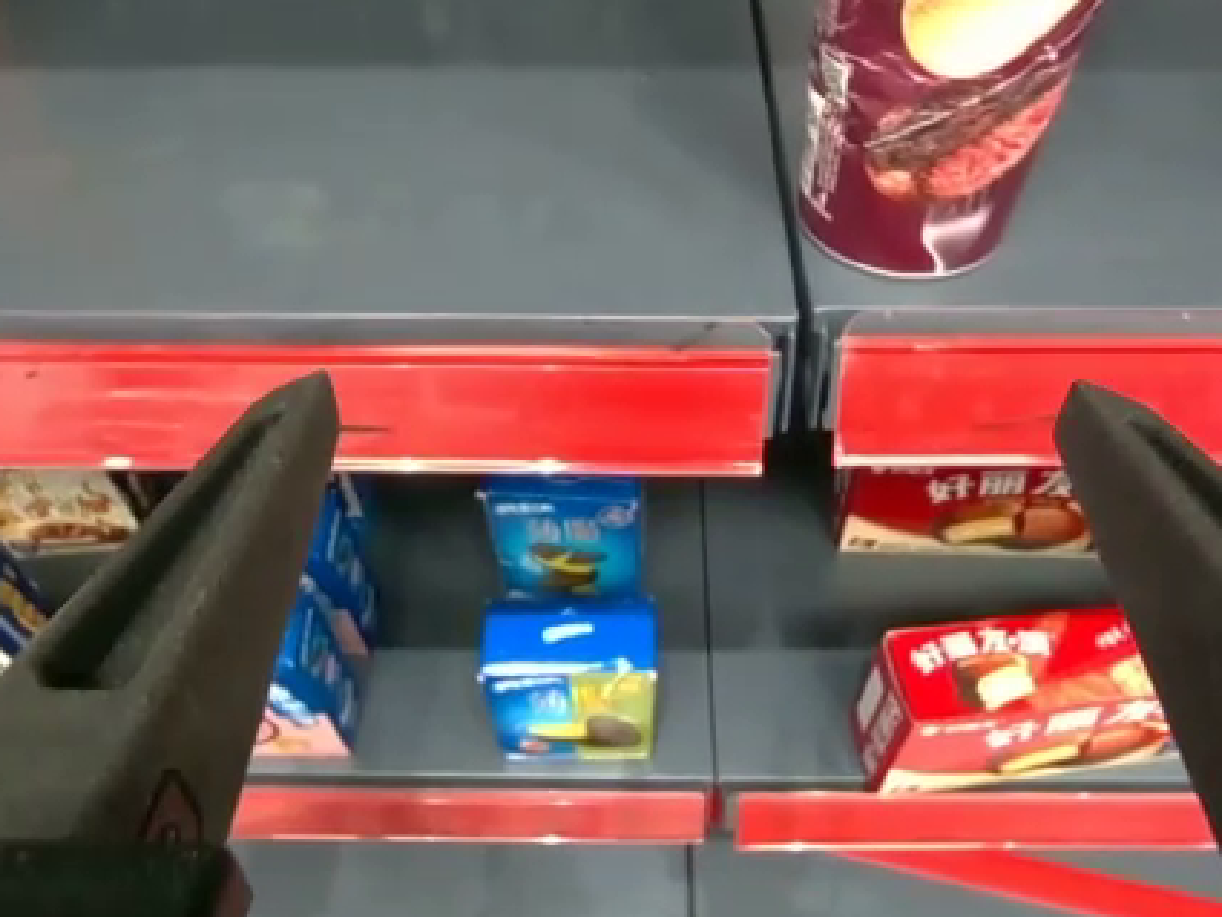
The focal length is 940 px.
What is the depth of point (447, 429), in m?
0.274
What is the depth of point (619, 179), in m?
0.308
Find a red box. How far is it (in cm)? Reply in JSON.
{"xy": [1007, 697], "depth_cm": 51.4}
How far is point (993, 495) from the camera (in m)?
0.652
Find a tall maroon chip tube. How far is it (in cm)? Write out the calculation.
Pixel: (958, 4)
Opposite edges: (811, 78), (1060, 103)
Size in the image = √((1060 - 811)² + (103 - 78)²) = 250 px
True size ≈ 6.4 cm
Depth = focal length × true size / size in the image = 940 × 6.4 / 250 = 24.1 cm
